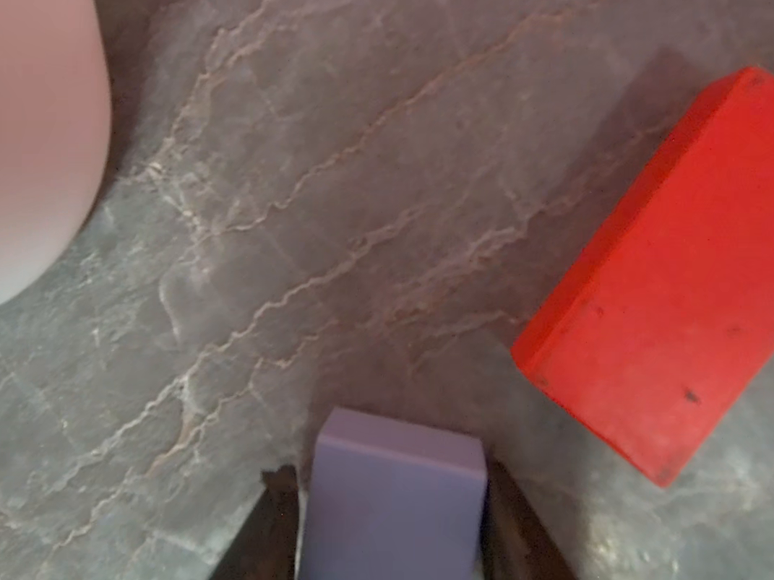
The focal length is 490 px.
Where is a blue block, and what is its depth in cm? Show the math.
Location: (399, 478)
Opposite edges: (307, 504), (478, 540)
Span in the image = √((478 - 307)² + (540 - 504)²) = 175 px
Real span ≈ 3.0 cm
Distance from the camera = focal length × real span / span in the image = 490 × 3.0 / 175 = 8.4 cm
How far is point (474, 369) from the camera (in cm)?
9.8
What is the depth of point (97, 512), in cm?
10.8
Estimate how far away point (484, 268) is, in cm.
9.7
